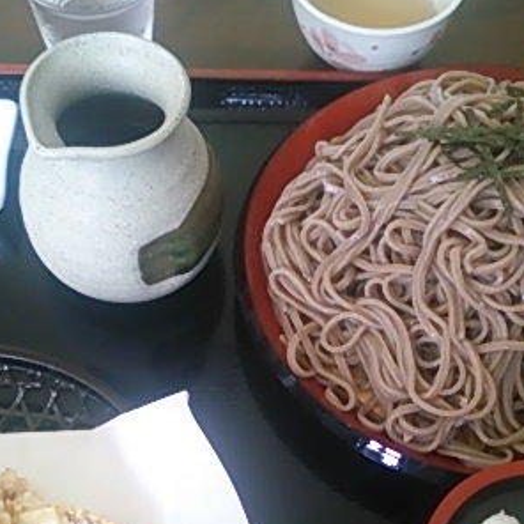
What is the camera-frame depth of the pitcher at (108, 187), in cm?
42.4
